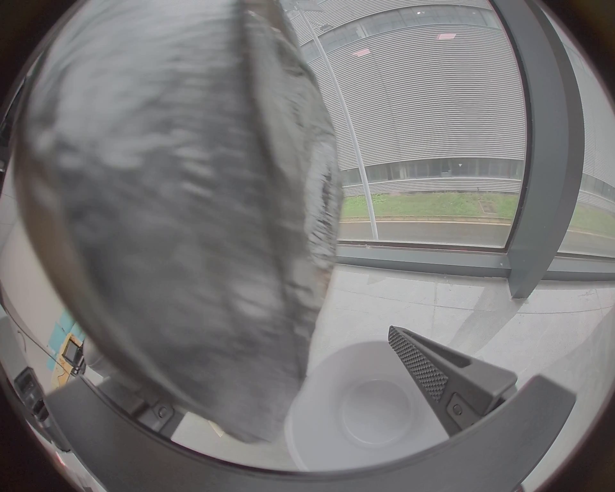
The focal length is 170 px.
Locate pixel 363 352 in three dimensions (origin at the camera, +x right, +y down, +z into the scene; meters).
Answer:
(0.090, 0.168, 0.230)

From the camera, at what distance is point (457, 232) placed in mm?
437

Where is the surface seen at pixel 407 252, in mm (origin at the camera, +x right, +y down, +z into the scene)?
(362, 21, 543)

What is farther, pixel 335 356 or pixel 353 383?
pixel 353 383

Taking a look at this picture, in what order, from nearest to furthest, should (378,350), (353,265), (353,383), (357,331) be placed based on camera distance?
(378,350) < (353,383) < (357,331) < (353,265)

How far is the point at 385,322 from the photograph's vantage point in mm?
442

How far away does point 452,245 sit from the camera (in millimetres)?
465

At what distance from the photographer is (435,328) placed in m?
0.361

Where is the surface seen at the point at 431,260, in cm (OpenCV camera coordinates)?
(41.5, 4.7, 47.6)

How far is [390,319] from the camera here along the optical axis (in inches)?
17.37

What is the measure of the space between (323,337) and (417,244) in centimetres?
45.8

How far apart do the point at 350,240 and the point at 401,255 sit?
219 mm

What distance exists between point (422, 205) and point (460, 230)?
0.520 ft

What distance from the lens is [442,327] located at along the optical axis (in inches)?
13.95

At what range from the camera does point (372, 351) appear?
226mm

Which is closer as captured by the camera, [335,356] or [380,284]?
[335,356]

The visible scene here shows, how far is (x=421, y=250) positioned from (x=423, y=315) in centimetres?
23.2

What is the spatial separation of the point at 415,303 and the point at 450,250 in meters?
0.228

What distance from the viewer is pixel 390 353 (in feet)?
0.740

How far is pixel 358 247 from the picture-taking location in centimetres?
67.1

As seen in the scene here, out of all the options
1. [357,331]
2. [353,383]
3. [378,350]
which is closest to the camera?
[378,350]

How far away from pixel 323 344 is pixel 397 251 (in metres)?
0.411

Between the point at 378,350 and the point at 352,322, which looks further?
the point at 352,322
